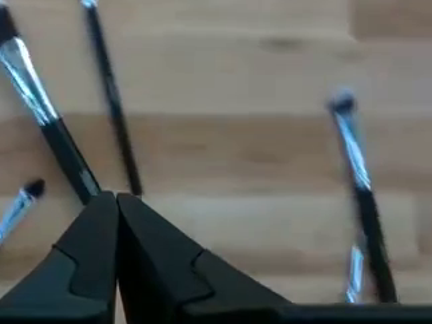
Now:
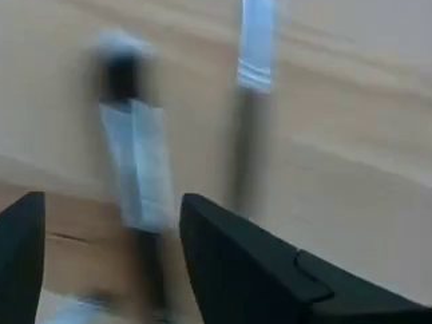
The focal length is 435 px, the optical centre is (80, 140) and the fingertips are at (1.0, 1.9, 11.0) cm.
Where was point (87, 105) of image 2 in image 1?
out of view
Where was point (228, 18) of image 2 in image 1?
out of view
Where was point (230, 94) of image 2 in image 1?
[78, 16]
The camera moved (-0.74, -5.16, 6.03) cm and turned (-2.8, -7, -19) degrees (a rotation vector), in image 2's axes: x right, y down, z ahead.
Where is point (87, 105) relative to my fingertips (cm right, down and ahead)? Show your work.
Same point in image 1: out of view, so can't triangulate
Depth ≈ 16.7 cm
Right of the camera = (x − centre x) × depth ÷ focal length = (87 − 80) × 16.7 ÷ 435 = 0.3 cm
Down from the camera = (y − centre y) × depth ÷ focal length = (105 − 140) × 16.7 ÷ 435 = -1.3 cm
From the fingertips = (right, down, depth) − fingertips = (0.3, -1.3, 16.7) − (1.0, 1.9, 11.0) = (-0.7, -3.2, 5.7) cm
Between the fingers? no
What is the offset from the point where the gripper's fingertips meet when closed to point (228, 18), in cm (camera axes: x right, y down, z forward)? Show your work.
Same point in image 1: out of view, so can't triangulate
Depth ≈ 16.2 cm
Right of the camera = (x − centre x) × depth ÷ focal length = (228 − 80) × 16.2 ÷ 435 = 5.5 cm
Down from the camera = (y − centre y) × depth ÷ focal length = (18 − 140) × 16.2 ÷ 435 = -4.5 cm
From the fingertips = (right, down, depth) − fingertips = (5.5, -4.5, 16.2) − (1.0, 1.9, 11.0) = (4.5, -6.4, 5.2) cm
Between the fingers? no
